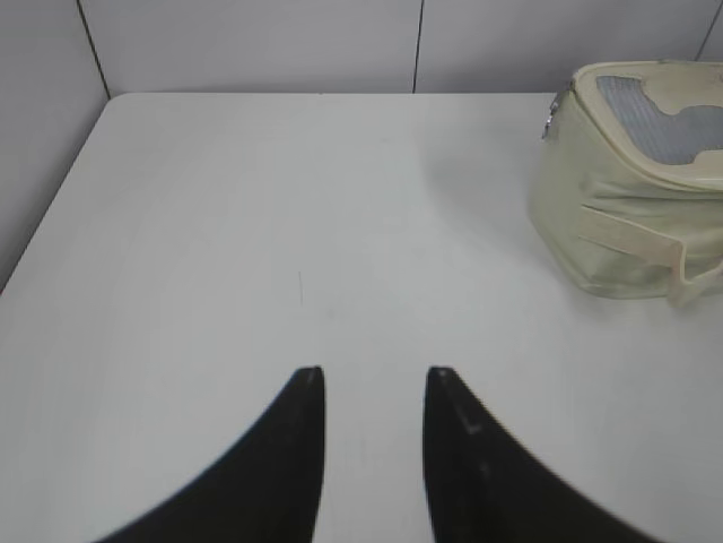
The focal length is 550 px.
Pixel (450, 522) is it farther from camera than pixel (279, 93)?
no

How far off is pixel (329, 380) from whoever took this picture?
Somewhere near 332 mm.

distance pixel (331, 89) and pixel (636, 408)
roughly 427 mm

